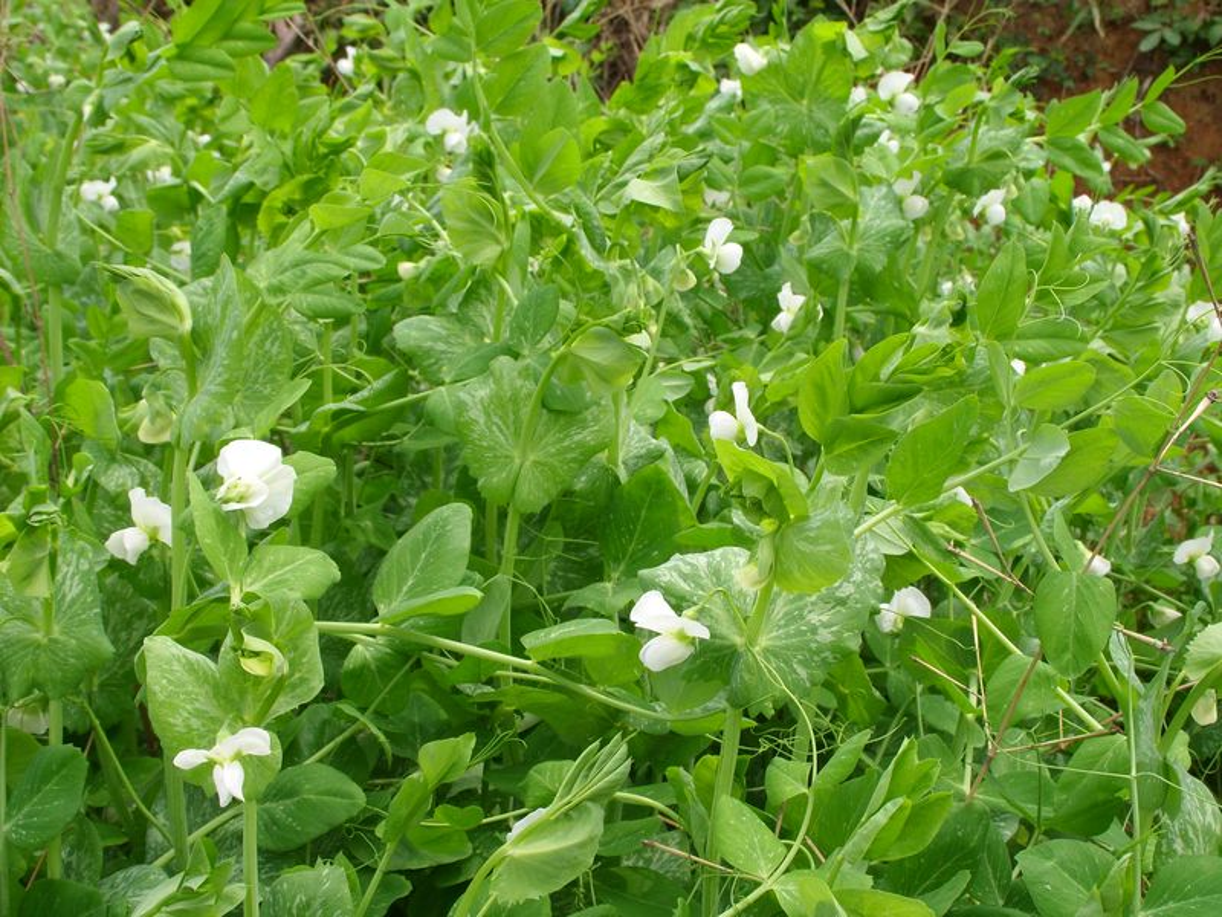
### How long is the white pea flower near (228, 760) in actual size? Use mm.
Probably 28 mm.

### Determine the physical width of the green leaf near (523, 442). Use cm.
My estimate is 5.1 cm.

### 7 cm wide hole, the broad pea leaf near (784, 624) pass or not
yes

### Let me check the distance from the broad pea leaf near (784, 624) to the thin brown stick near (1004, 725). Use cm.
My estimate is 8.8 cm.

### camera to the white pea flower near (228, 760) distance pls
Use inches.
Close to 22.8 in.

